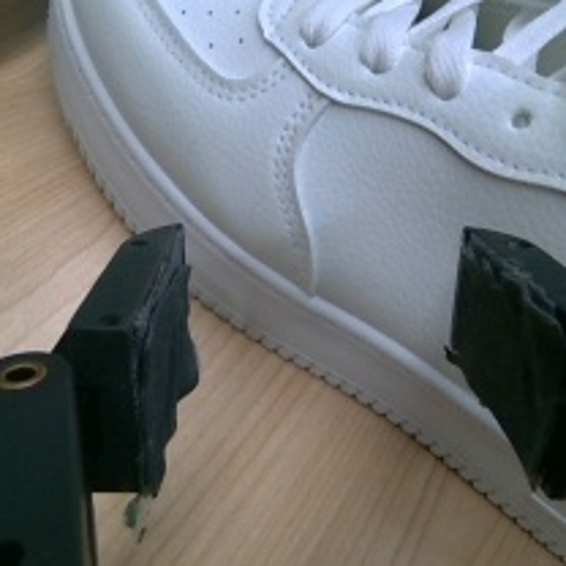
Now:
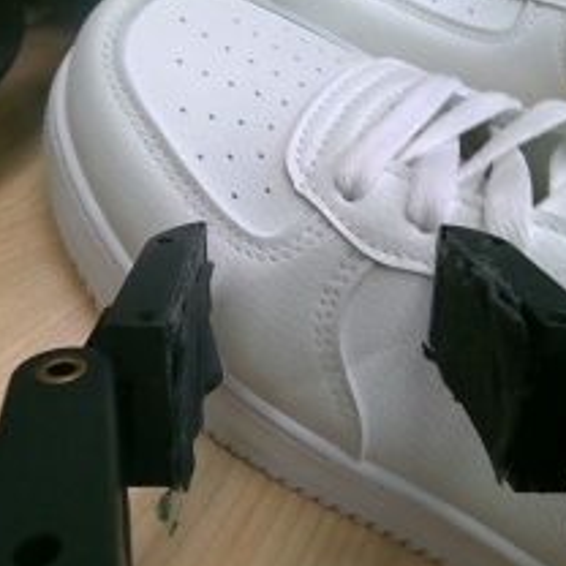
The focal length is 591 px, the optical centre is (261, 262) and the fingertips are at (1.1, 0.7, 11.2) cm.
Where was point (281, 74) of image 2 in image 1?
out of view
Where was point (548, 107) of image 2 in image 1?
out of view
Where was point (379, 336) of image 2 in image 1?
[331, 170]
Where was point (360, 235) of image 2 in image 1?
[318, 76]
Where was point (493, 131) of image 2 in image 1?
out of view
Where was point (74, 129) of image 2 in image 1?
out of view
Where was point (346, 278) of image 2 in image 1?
[304, 116]
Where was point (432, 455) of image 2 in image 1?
[377, 285]
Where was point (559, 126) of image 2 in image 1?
out of view
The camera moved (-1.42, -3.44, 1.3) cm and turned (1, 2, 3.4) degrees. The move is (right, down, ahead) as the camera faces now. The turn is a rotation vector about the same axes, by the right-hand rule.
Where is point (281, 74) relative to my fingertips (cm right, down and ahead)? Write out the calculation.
In image 1: out of view, so can't triangulate
Estimated depth: about 14.3 cm
Right of the camera = (x - centre x) * depth / focal length = (281 - 261) * 14.3 / 591 = 0.5 cm
Down from the camera = (y - centre y) * depth / focal length = (74 - 262) * 14.3 / 591 = -4.5 cm
Offset = (right, down, depth) - fingertips = (0.5, -4.5, 14.3) - (1.1, 0.7, 11.2) = (-0.6, -5.2, 3.1) cm
Between the fingers? no
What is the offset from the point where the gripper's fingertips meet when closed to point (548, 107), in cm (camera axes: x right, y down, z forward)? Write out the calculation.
In image 1: out of view, so can't triangulate
Estimated depth: about 12.7 cm
Right of the camera = (x - centre x) * depth / focal length = (548 - 261) * 12.7 / 591 = 6.2 cm
Down from the camera = (y - centre y) * depth / focal length = (107 - 262) * 12.7 / 591 = -3.3 cm
Offset = (right, down, depth) - fingertips = (6.2, -3.3, 12.7) - (1.1, 0.7, 11.2) = (5.1, -4.0, 1.5) cm
Between the fingers? no
